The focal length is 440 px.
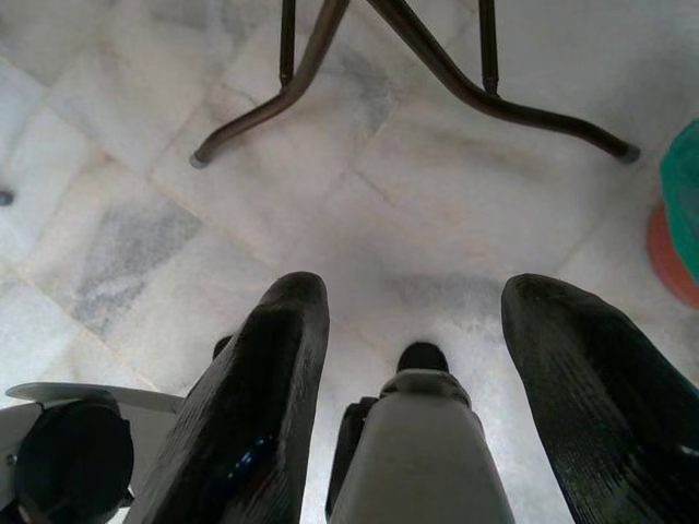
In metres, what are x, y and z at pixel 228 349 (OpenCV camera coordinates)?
(-0.019, 0.014, 0.068)

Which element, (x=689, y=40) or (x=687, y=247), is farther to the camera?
(x=689, y=40)

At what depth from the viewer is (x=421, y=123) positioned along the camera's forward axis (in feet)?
2.161

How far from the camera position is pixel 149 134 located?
74.2 cm

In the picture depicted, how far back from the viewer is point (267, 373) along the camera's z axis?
0.061m

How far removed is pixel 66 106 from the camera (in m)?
0.794

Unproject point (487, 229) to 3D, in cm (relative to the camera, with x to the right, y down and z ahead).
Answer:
(19.6, -4.1, 62.5)

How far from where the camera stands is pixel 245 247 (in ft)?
2.237

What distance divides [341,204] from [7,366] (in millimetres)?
618

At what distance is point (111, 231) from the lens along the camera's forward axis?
72.7cm

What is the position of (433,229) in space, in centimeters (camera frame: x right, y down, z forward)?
(12.0, -4.2, 63.8)

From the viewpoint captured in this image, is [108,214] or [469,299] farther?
[108,214]

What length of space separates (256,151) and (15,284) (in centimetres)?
47.6

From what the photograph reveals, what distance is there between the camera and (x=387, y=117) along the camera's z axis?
2.196 ft

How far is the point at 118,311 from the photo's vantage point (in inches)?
27.72

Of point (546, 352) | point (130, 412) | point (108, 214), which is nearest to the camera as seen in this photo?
point (546, 352)

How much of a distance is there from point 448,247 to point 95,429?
1.549ft

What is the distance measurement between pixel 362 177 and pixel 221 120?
257 millimetres

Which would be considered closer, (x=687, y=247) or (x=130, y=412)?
(x=130, y=412)

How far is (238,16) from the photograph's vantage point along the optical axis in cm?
74.1

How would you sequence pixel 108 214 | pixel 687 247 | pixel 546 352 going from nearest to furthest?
1. pixel 546 352
2. pixel 687 247
3. pixel 108 214

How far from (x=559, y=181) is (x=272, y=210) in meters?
0.422

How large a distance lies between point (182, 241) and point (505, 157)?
50.9cm
